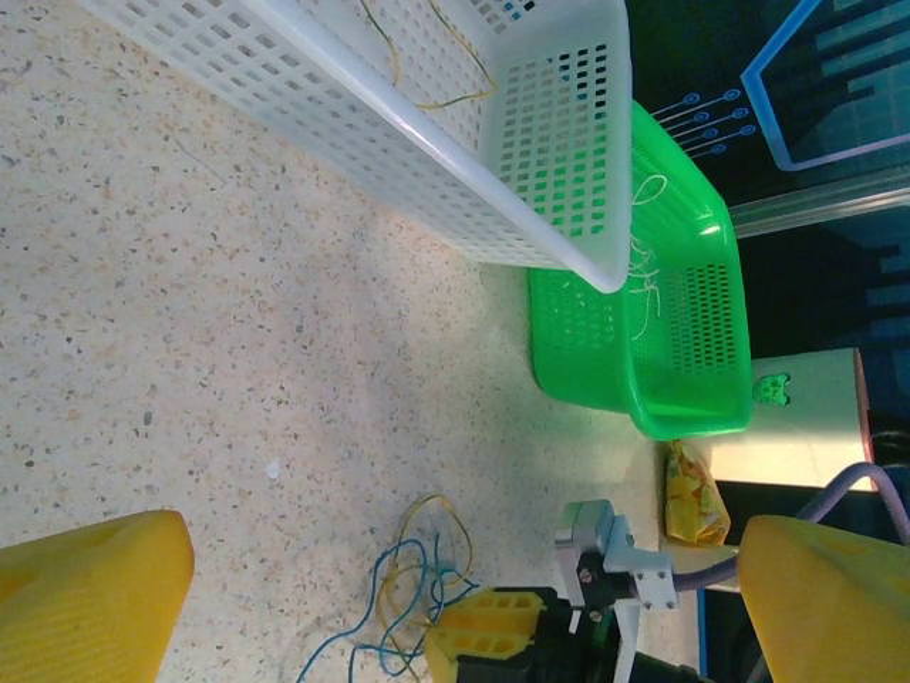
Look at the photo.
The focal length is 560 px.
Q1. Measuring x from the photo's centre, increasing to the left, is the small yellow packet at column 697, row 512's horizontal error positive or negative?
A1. Negative.

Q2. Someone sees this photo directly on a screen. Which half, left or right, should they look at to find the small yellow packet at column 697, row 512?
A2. Right.

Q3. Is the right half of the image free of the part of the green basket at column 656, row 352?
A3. No.

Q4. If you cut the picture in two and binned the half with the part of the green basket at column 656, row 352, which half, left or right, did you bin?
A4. Right.

